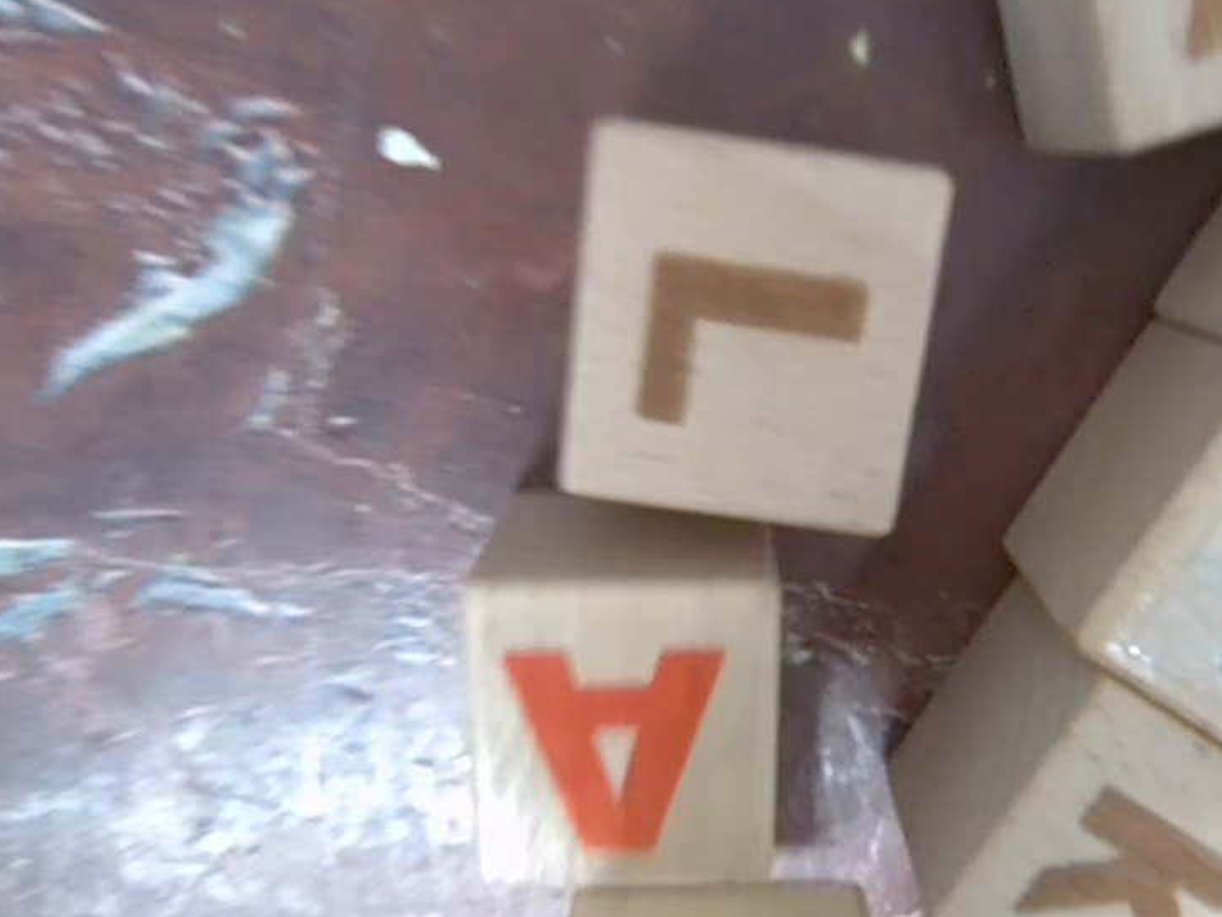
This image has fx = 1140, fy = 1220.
The cube seen at <755, 254> is how far from the camera? Use a full sentence.
=> In camera coordinates, the cube seen at <755, 254> has a depth of 9.5 cm.
How far should the jaws open to grab the cube seen at <755, 254>? Use a full sentence.
=> A gripper closing on the cube seen at <755, 254> needs an opening of about 3.0 cm.
